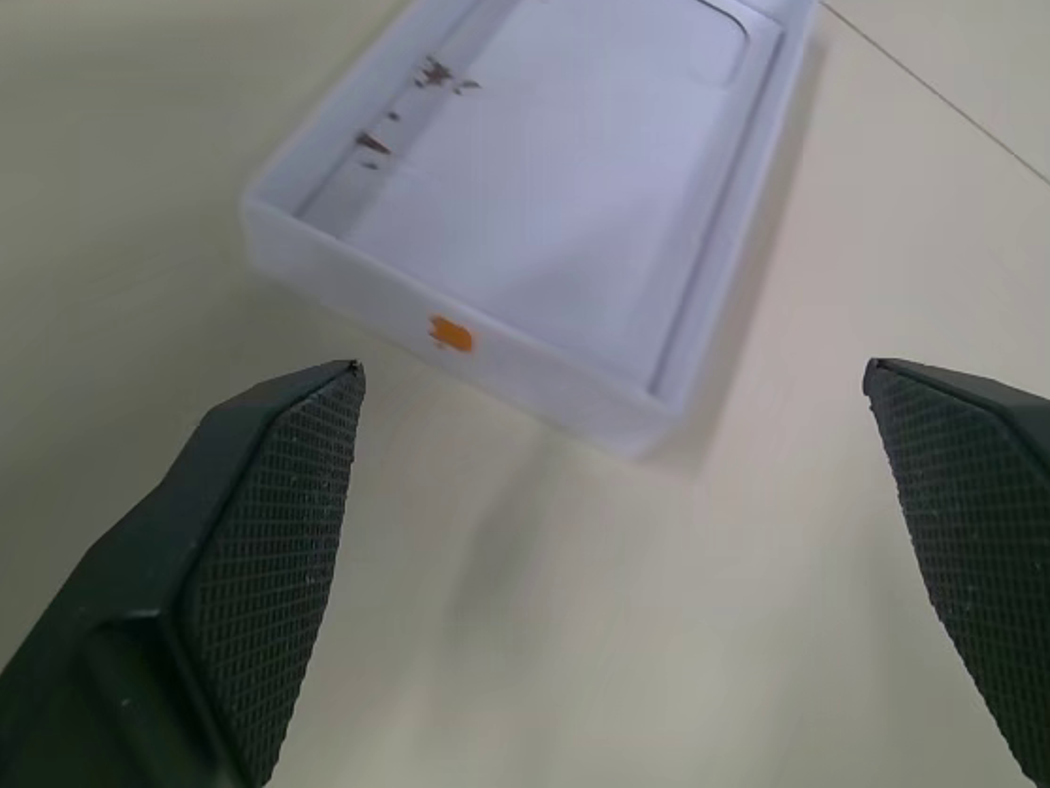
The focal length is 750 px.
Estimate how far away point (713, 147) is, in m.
0.24
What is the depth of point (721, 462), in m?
0.19
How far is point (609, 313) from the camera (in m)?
0.20
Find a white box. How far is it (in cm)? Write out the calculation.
Location: (521, 189)
Endpoints: (385, 35), (747, 229)
Span in pixels = √((747 - 385)² + (229 - 35)²) = 411 px
Actual span ≈ 11.5 cm
Depth = focal length · actual span / span in pixels = 750 · 11.5 / 411 = 21.0 cm
